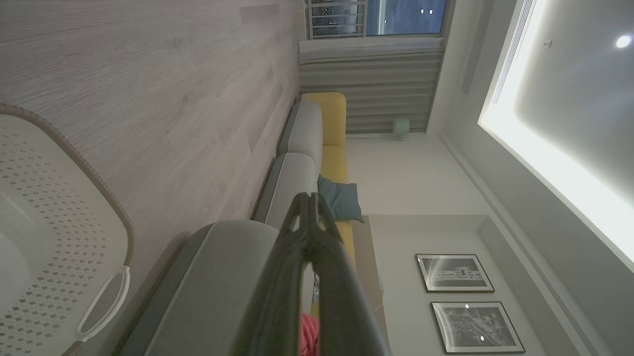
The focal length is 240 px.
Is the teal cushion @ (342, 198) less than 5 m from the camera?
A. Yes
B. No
A
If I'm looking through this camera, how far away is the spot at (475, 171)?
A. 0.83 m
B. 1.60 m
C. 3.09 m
C
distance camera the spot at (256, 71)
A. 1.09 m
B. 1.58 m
B
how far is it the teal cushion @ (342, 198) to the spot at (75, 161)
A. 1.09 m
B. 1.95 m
B
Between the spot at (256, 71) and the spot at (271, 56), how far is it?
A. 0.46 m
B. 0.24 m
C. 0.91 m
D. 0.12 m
A
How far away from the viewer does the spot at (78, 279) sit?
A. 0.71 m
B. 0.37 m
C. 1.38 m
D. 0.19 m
B
